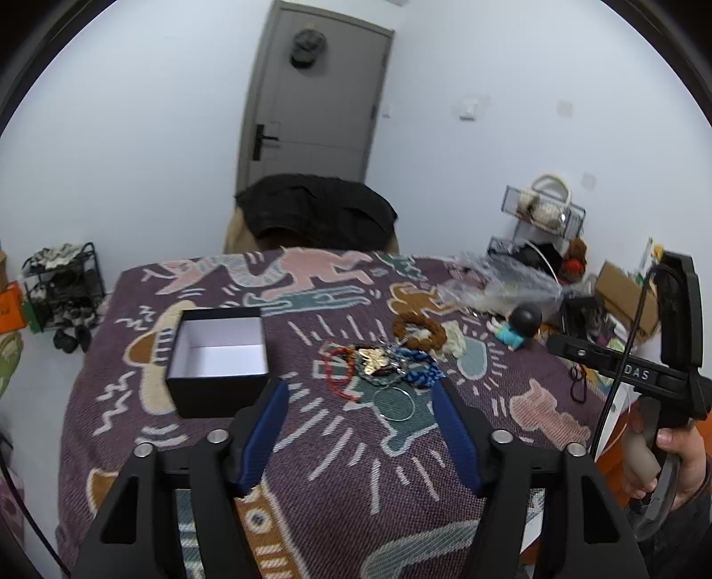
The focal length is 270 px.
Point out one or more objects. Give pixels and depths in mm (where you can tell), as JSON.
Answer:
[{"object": "red bead string", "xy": [337, 369]}, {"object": "brown bead bracelet", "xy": [418, 329]}, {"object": "patterned blanket", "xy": [337, 480], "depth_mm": 211}, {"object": "open black box", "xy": [220, 361], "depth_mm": 302}]

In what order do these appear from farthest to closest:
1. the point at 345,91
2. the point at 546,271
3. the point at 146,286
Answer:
the point at 345,91
the point at 546,271
the point at 146,286

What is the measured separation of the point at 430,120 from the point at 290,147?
864 mm

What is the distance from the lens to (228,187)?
56.54 inches

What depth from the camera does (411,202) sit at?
1422mm

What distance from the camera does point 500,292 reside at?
1.538ft

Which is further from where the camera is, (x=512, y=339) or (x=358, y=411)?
(x=512, y=339)

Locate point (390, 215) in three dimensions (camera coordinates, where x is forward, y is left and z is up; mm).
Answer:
(849, -106, 304)

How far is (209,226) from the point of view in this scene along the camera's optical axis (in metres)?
1.510

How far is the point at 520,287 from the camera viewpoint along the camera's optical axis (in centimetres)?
50.0

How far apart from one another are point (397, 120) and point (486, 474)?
181.7 centimetres

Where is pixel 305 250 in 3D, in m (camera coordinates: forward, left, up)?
(0.569, 0.113, 0.125)

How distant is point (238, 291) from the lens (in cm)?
44.8

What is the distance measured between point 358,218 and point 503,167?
67.3cm

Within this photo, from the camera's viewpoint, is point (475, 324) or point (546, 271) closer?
point (475, 324)

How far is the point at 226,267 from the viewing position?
49.4 cm

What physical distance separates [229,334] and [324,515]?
0.780 ft

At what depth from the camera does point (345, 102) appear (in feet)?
4.678
